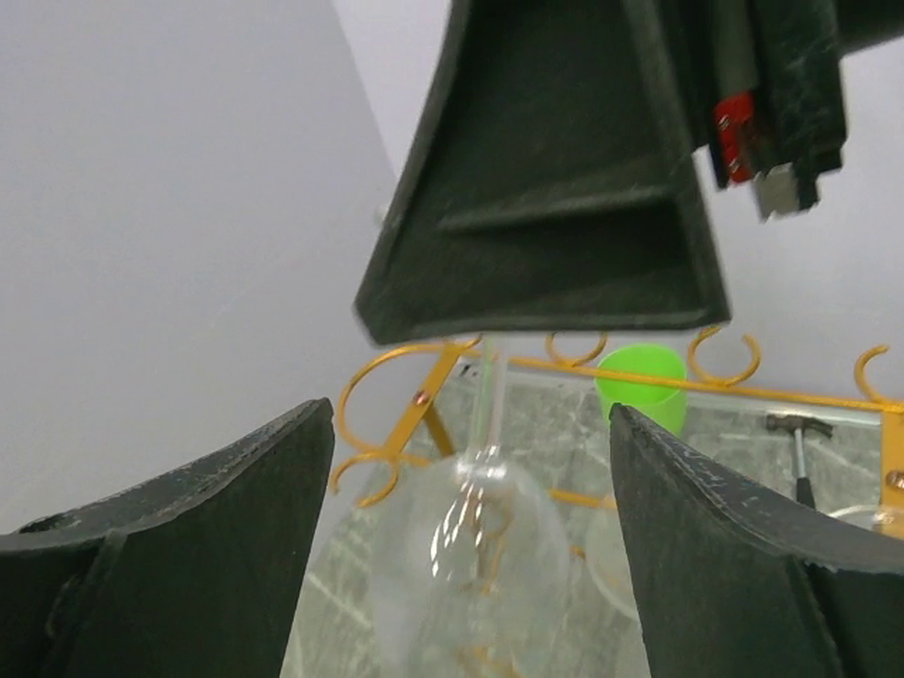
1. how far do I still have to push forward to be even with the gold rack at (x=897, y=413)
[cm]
~6.4 cm
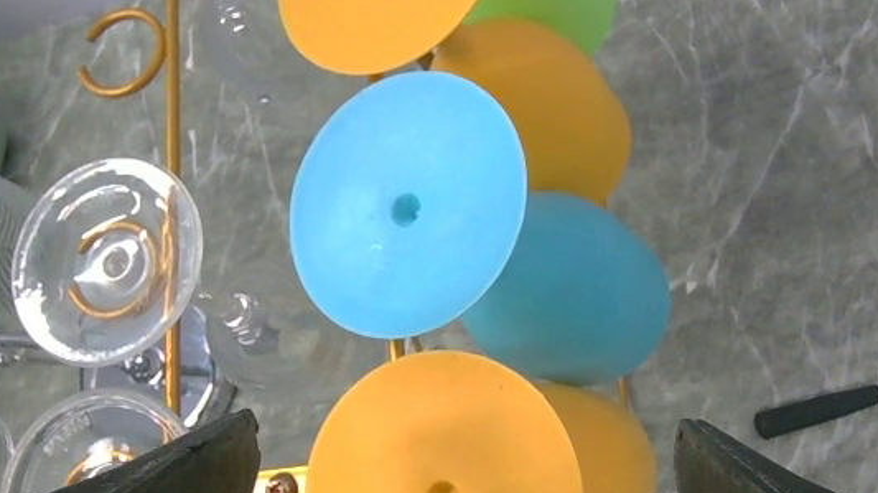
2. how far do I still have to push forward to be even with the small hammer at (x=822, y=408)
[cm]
~18.9 cm
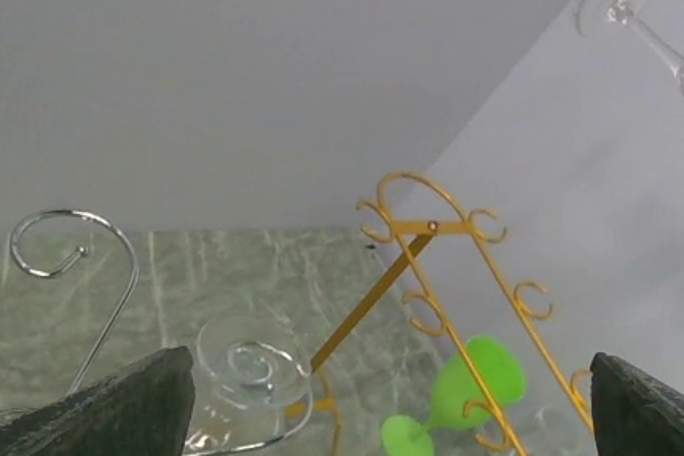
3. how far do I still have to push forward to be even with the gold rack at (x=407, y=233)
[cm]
~25.6 cm
